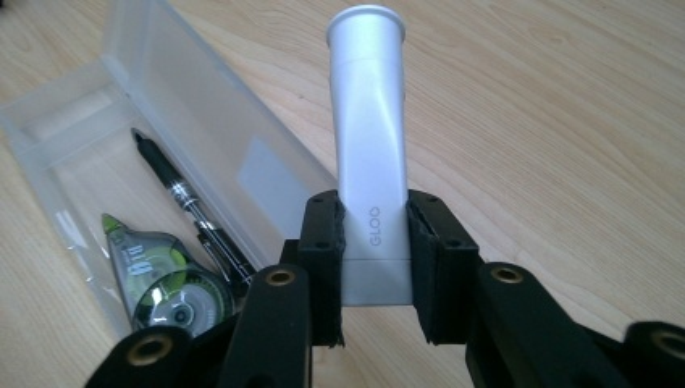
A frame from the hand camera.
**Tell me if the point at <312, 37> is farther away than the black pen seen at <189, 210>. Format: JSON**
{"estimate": true}

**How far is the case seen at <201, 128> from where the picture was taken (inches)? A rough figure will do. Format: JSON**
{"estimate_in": 9}

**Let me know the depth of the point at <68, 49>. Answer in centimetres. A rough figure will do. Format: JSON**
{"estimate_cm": 26}

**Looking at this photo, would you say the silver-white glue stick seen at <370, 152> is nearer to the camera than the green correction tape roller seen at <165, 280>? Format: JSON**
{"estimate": true}

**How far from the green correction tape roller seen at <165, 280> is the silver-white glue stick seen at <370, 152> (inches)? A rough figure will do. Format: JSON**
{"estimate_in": 5}

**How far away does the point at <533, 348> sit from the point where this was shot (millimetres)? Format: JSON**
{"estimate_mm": 52}

